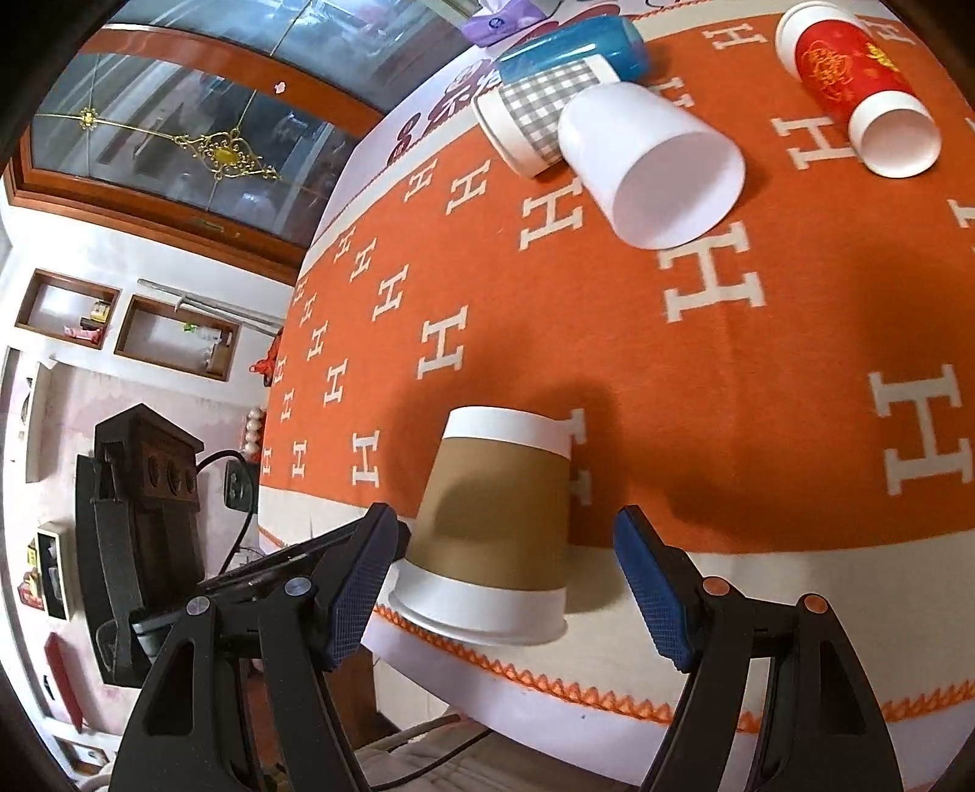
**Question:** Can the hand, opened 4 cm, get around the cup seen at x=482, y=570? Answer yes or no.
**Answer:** no

